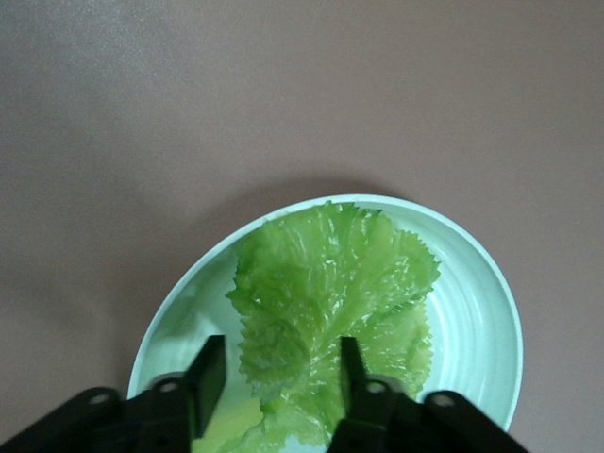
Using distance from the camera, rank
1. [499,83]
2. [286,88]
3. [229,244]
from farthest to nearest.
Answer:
[499,83]
[286,88]
[229,244]

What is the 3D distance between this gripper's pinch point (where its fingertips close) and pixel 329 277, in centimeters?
4.6

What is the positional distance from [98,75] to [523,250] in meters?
0.239

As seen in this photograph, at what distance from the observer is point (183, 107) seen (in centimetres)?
16.2

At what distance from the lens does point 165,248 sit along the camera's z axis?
0.169m

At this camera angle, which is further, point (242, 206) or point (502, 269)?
point (502, 269)

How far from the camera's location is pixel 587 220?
22.4cm

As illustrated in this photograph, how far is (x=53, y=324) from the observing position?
0.163 metres

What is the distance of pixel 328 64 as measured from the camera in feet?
0.571

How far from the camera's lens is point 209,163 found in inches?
6.63

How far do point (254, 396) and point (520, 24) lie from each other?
9.12 inches

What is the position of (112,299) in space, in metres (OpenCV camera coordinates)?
(-0.089, 0.032, 0.167)

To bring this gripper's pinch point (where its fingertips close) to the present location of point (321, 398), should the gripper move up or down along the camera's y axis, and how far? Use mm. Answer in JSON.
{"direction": "down", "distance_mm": 21}

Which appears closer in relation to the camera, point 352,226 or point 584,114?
point 352,226

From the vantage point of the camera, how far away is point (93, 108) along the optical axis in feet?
0.505

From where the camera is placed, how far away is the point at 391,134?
0.613 feet

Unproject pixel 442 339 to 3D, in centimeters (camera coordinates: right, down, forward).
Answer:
(7.6, 6.0, 20.3)

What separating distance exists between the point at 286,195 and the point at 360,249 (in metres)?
0.044

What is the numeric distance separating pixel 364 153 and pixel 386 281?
65 millimetres

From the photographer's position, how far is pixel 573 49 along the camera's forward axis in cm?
20.4

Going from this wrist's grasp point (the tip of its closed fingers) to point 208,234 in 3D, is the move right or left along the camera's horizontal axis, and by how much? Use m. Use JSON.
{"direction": "left", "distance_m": 0.035}

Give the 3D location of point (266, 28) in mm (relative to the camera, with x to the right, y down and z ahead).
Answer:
(-17, -92, 165)

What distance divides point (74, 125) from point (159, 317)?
0.089 meters

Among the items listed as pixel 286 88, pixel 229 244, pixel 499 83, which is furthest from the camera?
pixel 499 83

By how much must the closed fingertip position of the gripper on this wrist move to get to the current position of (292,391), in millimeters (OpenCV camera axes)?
(4, 11, 2)

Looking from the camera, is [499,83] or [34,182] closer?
[34,182]

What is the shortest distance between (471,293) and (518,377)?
0.054 metres
